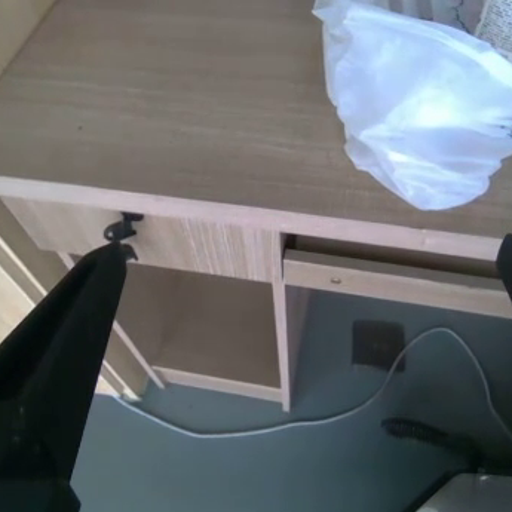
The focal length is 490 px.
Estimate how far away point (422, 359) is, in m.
1.054
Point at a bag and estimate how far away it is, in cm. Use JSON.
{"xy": [440, 106], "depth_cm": 33.5}
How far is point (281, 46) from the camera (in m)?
0.507
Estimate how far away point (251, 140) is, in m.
0.440
